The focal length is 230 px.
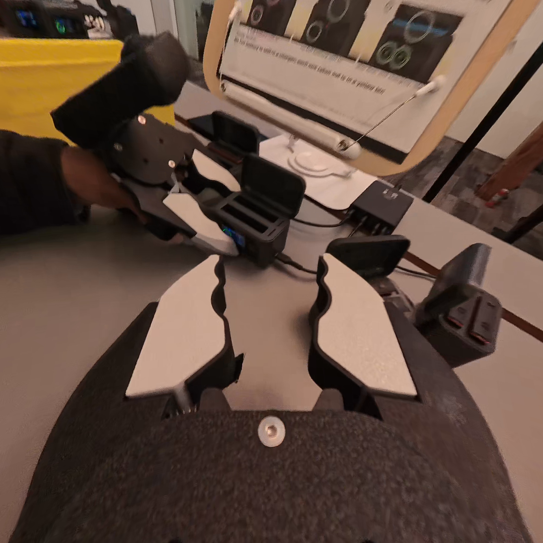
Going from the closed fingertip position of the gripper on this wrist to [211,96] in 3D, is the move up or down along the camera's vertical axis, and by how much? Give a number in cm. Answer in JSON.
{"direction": "up", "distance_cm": 43.4}

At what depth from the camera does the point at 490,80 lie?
98.83 inches

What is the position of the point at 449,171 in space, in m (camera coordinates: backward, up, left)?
(-1.183, 0.519, -0.926)

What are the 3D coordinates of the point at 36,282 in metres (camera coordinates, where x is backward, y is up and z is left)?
(-0.213, -0.010, 0.220)

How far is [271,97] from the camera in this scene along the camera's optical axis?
28.8cm

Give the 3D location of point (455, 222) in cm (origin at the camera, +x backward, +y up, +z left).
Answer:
(-38.3, 8.2, -31.0)

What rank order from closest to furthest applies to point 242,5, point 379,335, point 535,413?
point 379,335
point 535,413
point 242,5

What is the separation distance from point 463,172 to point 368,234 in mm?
2846

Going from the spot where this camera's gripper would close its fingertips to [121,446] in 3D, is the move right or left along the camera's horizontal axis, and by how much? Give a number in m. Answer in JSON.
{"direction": "left", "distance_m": 0.034}

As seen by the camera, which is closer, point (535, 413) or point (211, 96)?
point (535, 413)

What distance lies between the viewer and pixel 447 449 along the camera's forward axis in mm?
50

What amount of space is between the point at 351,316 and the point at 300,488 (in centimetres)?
5.4

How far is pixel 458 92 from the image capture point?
206 mm

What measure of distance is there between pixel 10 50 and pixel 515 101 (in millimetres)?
3983

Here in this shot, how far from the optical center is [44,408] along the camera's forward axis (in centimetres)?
15.8

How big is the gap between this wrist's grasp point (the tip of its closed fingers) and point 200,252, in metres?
0.146

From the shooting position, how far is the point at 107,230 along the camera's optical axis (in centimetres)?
26.2

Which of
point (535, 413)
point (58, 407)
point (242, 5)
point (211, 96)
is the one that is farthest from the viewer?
point (211, 96)

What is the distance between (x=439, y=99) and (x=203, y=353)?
293 mm

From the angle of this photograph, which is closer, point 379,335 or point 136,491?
point 136,491

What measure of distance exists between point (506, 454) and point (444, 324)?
11.1 centimetres

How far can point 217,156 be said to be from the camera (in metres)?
0.306

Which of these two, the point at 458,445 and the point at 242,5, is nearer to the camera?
the point at 458,445

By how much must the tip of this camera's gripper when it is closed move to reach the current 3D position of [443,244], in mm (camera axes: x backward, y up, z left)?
(-197, 32, -258)

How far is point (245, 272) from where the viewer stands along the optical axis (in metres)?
0.255

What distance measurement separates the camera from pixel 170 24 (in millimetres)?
3084

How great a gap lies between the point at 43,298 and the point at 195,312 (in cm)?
21.3
